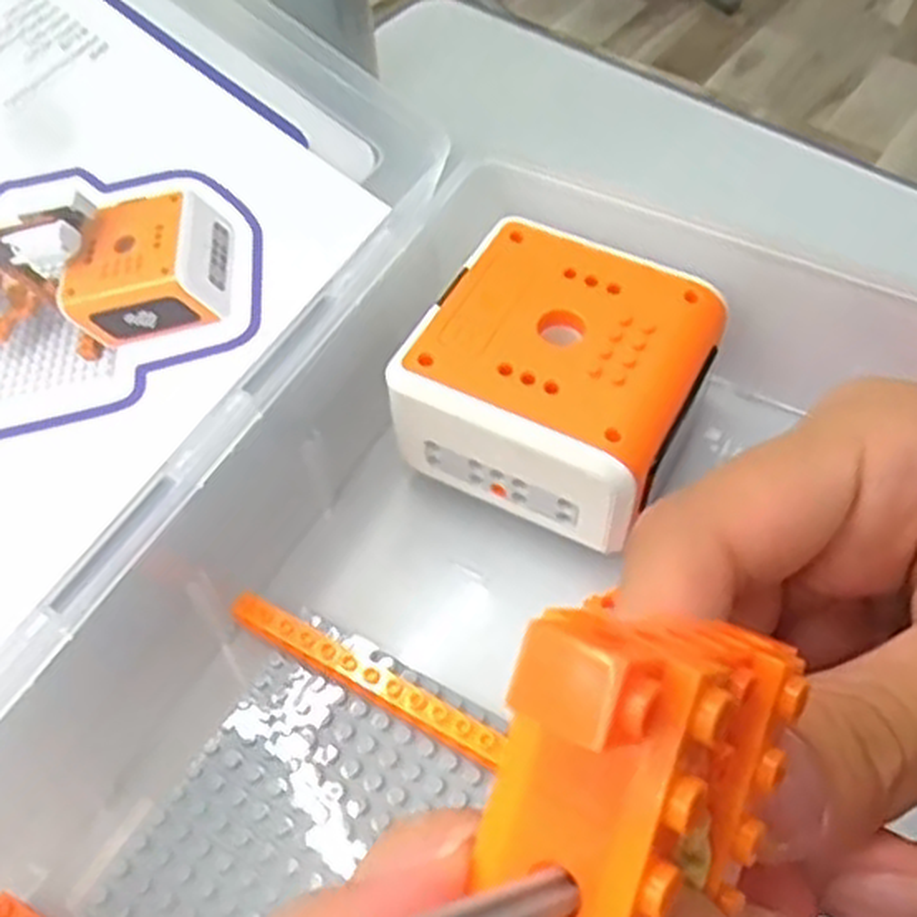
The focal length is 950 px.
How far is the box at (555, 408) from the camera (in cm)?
32.7
